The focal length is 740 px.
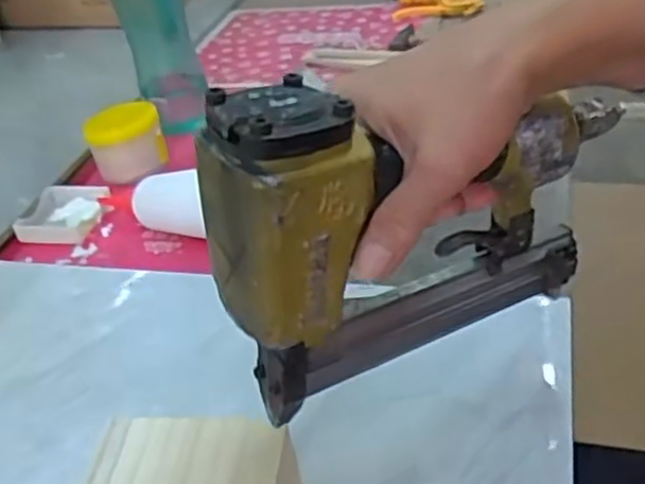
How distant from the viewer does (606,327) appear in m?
1.012

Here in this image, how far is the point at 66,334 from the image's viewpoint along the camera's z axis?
55.8cm

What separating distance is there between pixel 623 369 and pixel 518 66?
0.823 meters

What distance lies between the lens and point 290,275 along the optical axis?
11.63 inches

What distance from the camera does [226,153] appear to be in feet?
0.910

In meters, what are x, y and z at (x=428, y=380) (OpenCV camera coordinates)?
(0.068, 0.090, 0.476)

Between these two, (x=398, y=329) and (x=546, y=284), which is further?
(x=546, y=284)

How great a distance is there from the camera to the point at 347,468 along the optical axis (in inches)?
16.82

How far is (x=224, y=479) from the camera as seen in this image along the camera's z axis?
36.4 centimetres

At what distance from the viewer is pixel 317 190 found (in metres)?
0.281

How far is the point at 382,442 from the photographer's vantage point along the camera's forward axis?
44.0cm

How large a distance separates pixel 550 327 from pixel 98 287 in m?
0.349

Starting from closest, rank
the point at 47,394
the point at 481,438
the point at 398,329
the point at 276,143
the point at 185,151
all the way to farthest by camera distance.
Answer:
the point at 276,143
the point at 398,329
the point at 481,438
the point at 47,394
the point at 185,151

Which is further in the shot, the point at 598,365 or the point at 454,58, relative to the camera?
the point at 598,365

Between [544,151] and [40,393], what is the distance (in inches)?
14.60

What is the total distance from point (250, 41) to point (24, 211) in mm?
469

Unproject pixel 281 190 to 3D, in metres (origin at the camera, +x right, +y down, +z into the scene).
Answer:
(-0.015, -0.019, 0.270)

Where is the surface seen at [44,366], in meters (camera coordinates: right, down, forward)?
(-0.202, 0.090, 0.532)

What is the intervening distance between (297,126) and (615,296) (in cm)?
85.1

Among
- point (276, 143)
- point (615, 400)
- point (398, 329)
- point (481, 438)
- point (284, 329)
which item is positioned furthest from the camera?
point (615, 400)

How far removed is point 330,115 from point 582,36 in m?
0.114

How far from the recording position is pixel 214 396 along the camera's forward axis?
0.480 meters

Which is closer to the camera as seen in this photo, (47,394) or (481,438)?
(481,438)
